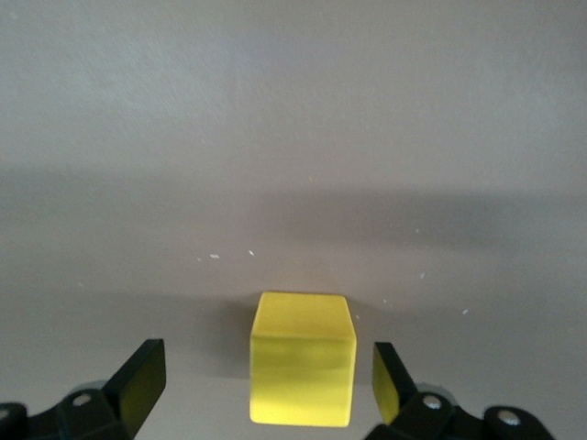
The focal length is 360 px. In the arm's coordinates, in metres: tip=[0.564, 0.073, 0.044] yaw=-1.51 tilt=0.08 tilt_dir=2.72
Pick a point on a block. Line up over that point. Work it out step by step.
Block: pixel (303, 335)
Where the gripper would land: (273, 346)
Offset right in the picture ≈ 0.014 m
Offset up in the picture ≈ 0.005 m
Picture right, in the arm's axes = (cos(yaw), sin(yaw)) = (cos(-1.51), sin(-1.51)) = (0.061, -0.998)
Picture up, in the arm's axes = (-sin(yaw), cos(yaw)) = (0.998, 0.061)
Move = offset right × picture right + offset up × picture up = 0.014 × (0.061, -0.998) + 0.005 × (0.998, 0.061) = (0.006, -0.014) m
Target = tip + move = (0.564, 0.073) + (0.006, -0.014) = (0.570, 0.059) m
Distance to move = √(0.006² + (-0.014)²) = 0.015 m
Lined up before the move (within 0.02 m)? 0.015 < 0.02, so yes
